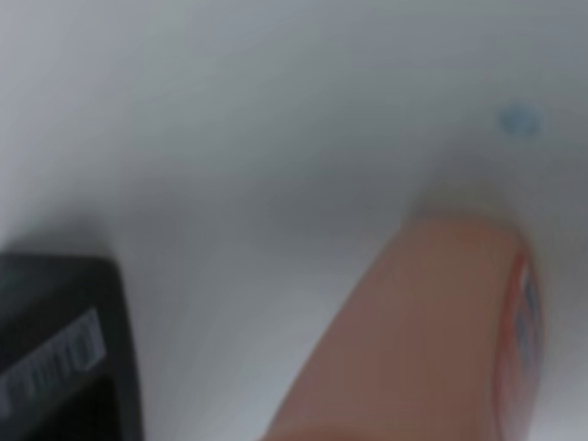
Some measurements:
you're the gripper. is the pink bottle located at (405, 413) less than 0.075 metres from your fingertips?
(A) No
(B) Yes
B
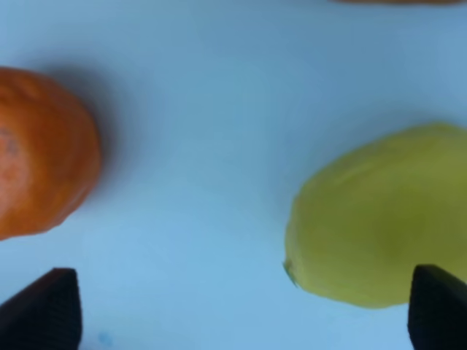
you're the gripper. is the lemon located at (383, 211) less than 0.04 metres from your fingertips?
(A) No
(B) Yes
A
